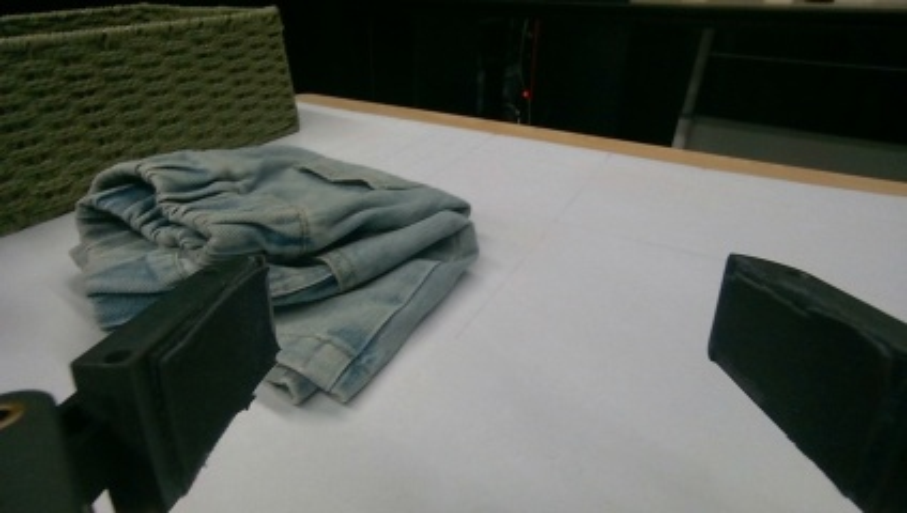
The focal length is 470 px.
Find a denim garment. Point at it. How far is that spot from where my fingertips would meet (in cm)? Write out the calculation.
Where the fingertips would meet: at (489, 283), depth ≈ 11.2 cm
Denim garment: at (364, 236), depth ≈ 24.7 cm
Forward = object depth - fingertip depth = 24.7 - 11.2 = 13.5 cm
Right of the fingertips ≈ -5.5 cm
Down from the fingertips ≈ -1.7 cm
Total distance = √(forward² + right² + down²) = √(13.5² + (-5.5)² + (-1.7)²) = 14.7 cm
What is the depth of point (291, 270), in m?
0.226
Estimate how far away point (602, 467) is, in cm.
16.9
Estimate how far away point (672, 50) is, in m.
1.412
